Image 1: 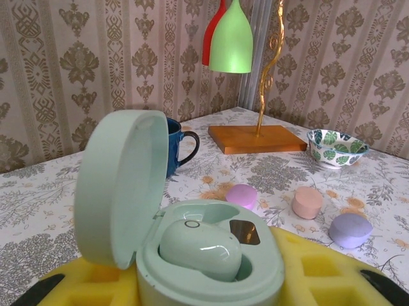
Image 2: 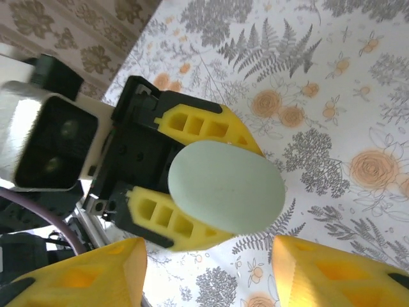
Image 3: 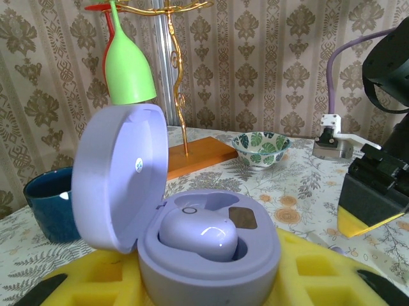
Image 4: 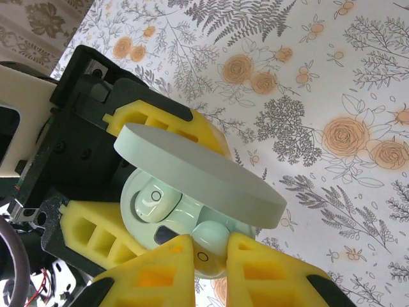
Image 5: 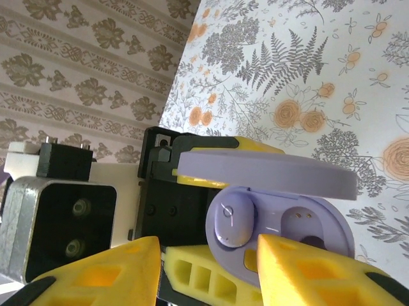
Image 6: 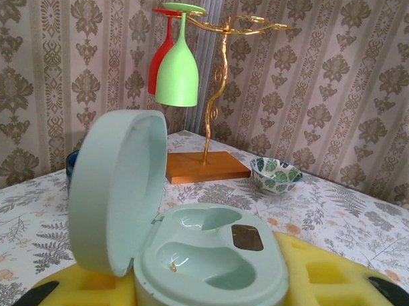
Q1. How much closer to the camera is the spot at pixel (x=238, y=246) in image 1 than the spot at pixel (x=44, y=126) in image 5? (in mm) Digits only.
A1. 504

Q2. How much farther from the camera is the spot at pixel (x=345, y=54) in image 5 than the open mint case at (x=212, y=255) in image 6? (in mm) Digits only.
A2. 219

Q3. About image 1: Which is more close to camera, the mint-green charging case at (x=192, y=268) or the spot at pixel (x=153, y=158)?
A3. mint-green charging case at (x=192, y=268)

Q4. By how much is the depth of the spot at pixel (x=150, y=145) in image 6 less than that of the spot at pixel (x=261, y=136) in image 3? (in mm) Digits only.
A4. 488

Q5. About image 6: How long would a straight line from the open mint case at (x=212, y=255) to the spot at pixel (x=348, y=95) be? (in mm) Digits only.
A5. 760

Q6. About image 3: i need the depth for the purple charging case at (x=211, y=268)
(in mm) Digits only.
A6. 54

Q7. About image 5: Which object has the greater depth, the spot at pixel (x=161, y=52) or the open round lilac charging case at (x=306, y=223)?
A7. spot at pixel (x=161, y=52)

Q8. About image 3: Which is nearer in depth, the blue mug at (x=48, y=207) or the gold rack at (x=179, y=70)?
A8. blue mug

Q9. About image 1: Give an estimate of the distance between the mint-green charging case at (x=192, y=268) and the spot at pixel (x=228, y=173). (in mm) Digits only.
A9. 407

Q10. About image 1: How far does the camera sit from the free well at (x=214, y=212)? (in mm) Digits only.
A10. 95

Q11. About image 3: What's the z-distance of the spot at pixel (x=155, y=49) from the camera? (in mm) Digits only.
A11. 776

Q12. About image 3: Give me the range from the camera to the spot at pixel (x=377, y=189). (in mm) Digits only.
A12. 254

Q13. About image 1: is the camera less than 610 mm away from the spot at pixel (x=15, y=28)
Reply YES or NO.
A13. YES

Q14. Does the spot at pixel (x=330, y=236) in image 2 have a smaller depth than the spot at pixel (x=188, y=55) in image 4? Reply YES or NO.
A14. YES

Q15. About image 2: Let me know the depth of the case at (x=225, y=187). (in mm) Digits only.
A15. 118

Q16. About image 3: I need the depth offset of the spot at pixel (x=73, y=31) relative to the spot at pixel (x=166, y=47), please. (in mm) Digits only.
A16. -260

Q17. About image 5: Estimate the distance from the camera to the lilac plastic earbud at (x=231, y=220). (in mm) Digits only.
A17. 101

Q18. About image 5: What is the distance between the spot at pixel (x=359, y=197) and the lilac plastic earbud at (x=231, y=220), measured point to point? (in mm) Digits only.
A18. 209

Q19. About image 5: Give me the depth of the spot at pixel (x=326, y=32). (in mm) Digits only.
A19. 313

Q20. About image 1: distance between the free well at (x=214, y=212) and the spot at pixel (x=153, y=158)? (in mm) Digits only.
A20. 32

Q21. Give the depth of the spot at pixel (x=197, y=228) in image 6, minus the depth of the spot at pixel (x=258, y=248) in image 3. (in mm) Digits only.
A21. 31

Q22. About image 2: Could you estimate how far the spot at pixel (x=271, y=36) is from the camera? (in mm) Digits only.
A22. 359

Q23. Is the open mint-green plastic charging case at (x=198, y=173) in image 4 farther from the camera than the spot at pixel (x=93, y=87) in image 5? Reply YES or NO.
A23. NO

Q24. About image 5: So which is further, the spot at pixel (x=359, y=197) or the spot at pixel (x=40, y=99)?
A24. spot at pixel (x=40, y=99)

